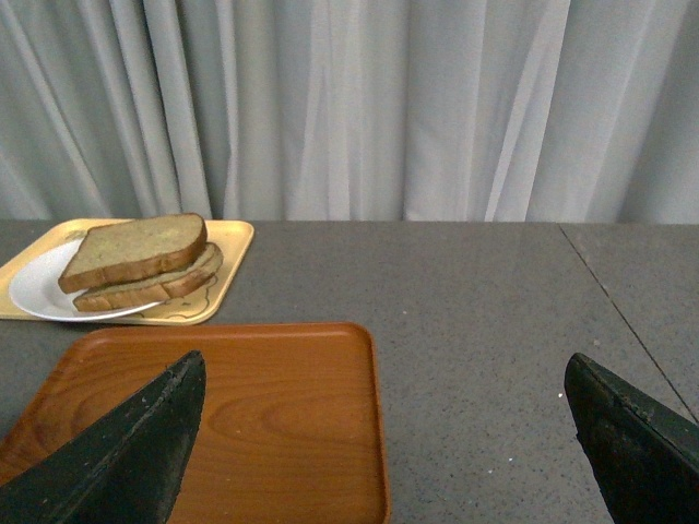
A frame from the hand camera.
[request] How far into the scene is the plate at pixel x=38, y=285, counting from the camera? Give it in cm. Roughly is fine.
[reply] 52 centimeters
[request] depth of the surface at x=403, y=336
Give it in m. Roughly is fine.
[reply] 0.46 meters
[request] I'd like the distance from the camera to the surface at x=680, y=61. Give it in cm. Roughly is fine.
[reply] 55 centimeters
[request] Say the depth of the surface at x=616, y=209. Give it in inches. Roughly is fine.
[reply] 27 inches
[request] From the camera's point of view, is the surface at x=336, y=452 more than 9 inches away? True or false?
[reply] True
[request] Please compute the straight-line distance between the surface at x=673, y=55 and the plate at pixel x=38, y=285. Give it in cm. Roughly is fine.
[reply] 84 centimeters
